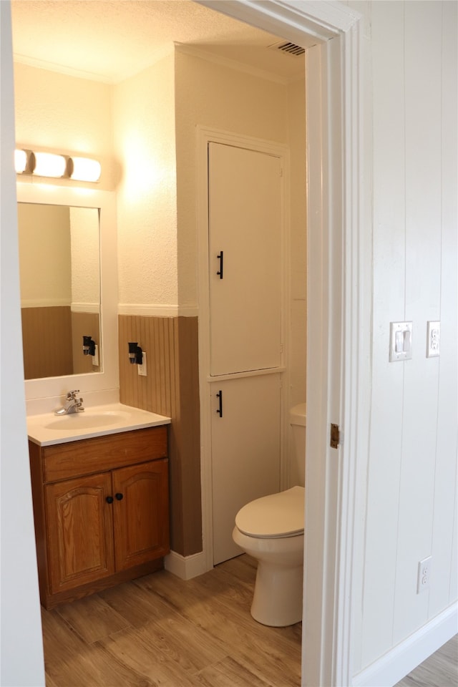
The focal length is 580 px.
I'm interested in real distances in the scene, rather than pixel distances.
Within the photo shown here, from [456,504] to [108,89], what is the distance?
8.58 ft

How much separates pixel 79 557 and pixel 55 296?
127 centimetres

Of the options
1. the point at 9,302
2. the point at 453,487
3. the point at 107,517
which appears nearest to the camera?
the point at 9,302

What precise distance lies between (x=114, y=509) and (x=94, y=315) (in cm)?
103

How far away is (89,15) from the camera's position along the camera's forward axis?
2.32 m

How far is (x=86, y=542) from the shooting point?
2602 mm

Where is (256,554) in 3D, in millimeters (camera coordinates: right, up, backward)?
(114, -877, -2404)

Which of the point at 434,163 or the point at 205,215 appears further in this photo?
the point at 205,215

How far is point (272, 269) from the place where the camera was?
10.4ft

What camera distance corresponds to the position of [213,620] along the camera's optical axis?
8.16 feet

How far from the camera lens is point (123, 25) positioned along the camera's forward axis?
2422 mm

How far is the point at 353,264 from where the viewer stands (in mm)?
1719

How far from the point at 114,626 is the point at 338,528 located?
4.05ft

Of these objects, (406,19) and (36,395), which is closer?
(406,19)

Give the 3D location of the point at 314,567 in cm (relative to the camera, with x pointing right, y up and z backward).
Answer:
(27, -71, -183)

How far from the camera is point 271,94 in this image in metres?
3.09

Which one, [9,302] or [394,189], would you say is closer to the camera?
[9,302]

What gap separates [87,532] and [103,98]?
2184 millimetres

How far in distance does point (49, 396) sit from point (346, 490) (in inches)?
68.6

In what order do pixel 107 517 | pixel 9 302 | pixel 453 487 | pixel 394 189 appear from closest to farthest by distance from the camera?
pixel 9 302, pixel 394 189, pixel 453 487, pixel 107 517

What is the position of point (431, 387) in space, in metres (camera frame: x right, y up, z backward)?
(0.72, -0.16, -2.08)

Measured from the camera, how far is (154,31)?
98.0 inches

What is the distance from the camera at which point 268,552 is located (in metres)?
2.37
